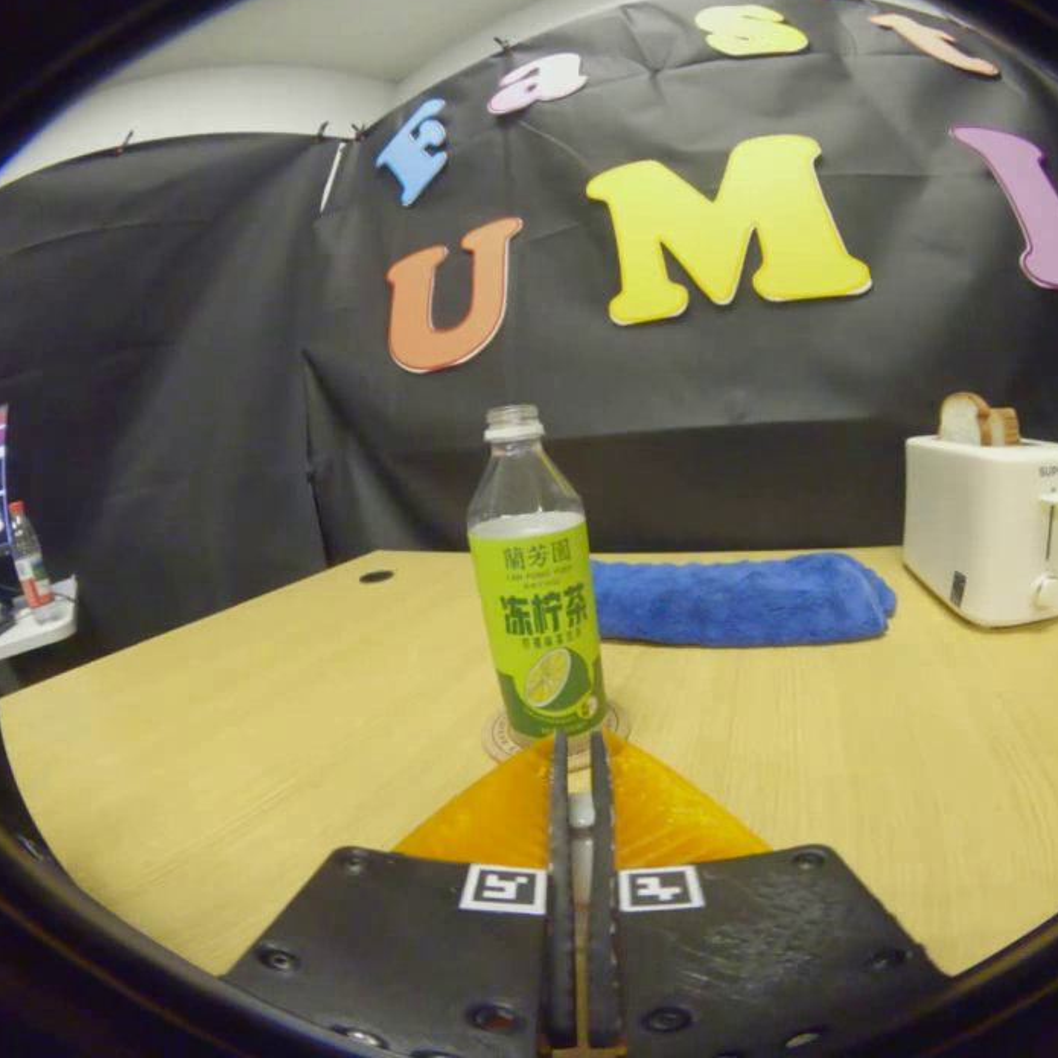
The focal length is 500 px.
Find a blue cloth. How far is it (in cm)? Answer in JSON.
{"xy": [812, 599], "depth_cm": 41.0}
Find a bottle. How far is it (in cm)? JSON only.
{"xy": [527, 512], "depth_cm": 22.8}
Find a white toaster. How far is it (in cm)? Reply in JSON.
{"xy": [994, 497], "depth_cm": 26.3}
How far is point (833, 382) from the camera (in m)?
0.481
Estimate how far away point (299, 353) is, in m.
0.913
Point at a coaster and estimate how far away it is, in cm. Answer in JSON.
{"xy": [500, 740], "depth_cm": 28.2}
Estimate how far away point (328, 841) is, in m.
0.190
